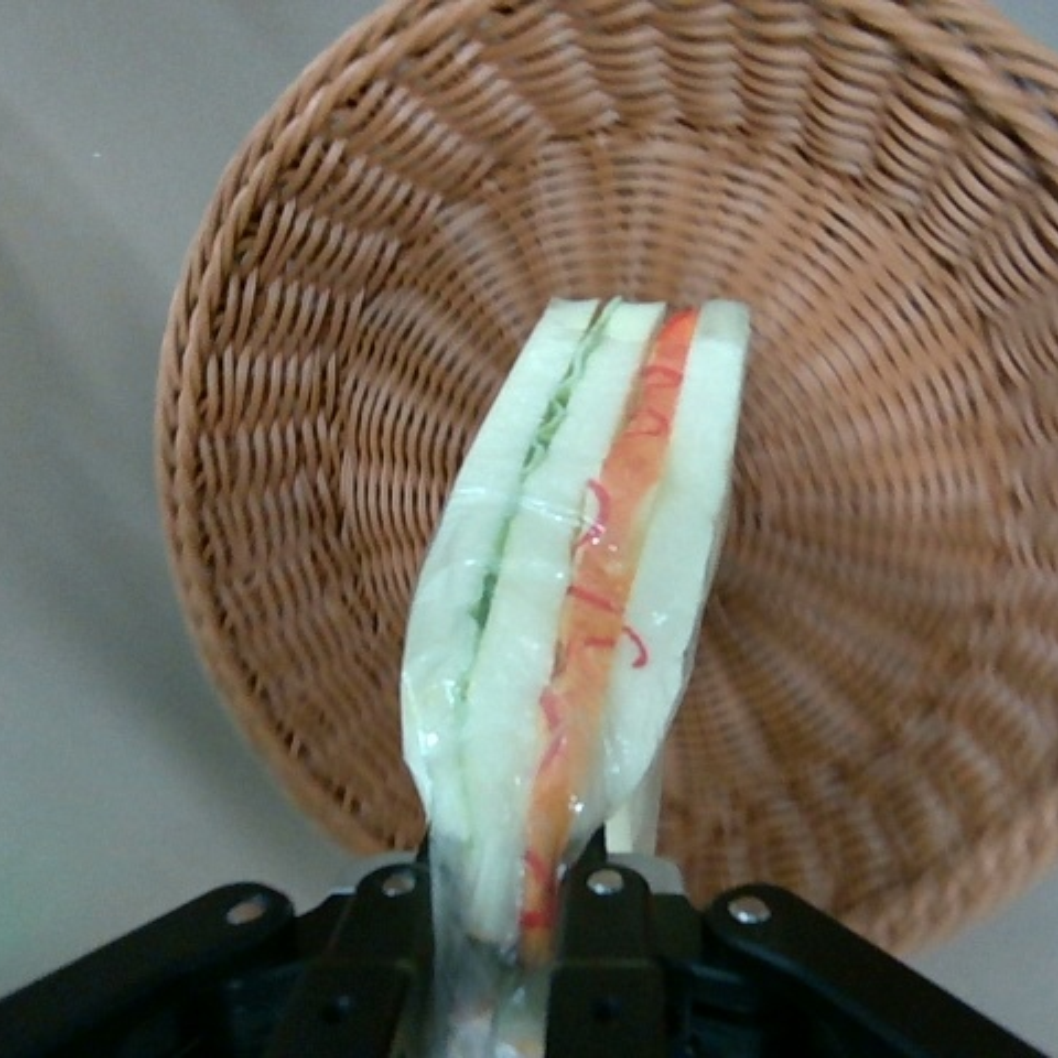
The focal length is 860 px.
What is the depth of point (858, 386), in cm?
24.9
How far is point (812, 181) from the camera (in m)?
0.242
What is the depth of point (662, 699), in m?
0.141
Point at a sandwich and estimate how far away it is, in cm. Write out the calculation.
Location: (576, 640)
Opposite edges: (420, 583), (692, 648)
Size in pixels = √((692 − 420)² + (648 − 583)²) = 280 px
Physical size ≈ 4.9 cm
Distance = focal length × physical size ÷ size in pixels = 860 × 4.9 ÷ 280 = 15.1 cm
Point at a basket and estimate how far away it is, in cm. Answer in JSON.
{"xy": [940, 441], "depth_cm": 24.7}
